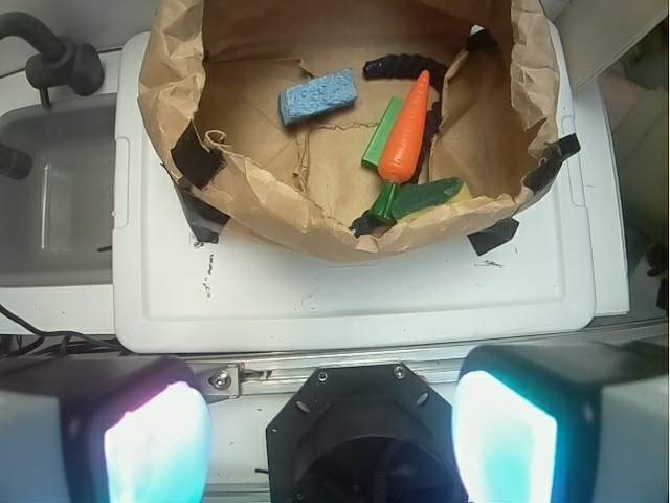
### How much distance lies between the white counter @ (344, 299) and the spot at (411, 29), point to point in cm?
It's about 24.2 centimeters.

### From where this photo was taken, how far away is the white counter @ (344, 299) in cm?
Maybe 28.8 centimeters.

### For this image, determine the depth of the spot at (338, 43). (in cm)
Maybe 30.1 centimeters.

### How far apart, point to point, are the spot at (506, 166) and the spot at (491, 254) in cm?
Best guess: 7.4 centimeters.

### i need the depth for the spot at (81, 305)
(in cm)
Around 29.8 centimeters.

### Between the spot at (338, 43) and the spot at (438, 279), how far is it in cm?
22.5 centimeters

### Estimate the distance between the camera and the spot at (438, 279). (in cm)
I'd estimate 28.8 centimeters.

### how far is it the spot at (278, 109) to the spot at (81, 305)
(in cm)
24.7 centimeters

